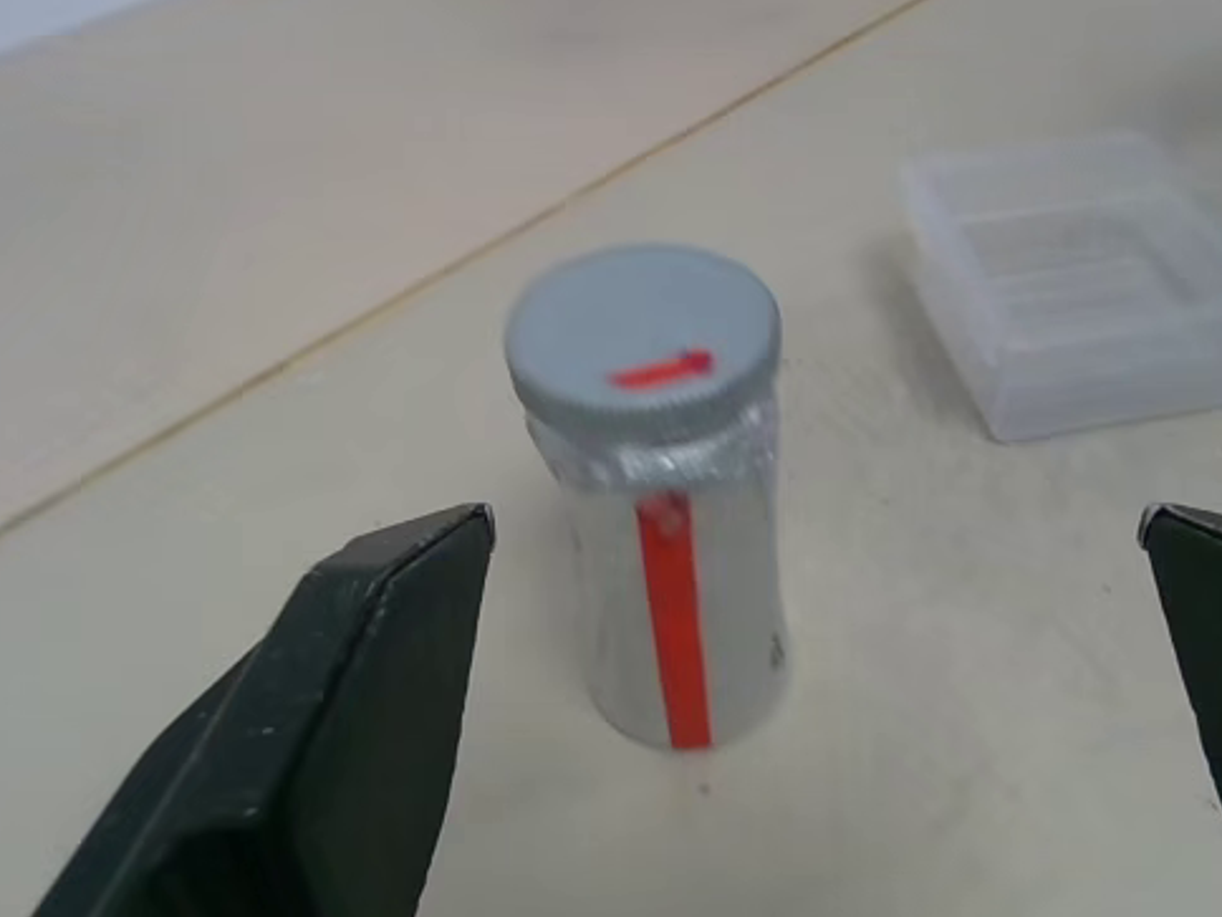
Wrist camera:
the lid at <645, 342>, width
(A) 9.8cm
(B) 4.6cm
(B) 4.6cm
What depth does the camera see the red label strip at <662, 516> at?
(A) 17.8cm
(B) 59.3cm
(C) 26.6cm
(D) 39.7cm
(A) 17.8cm
How far does the red label strip at <662, 516> sit from the lid at <645, 342>?
3.1cm
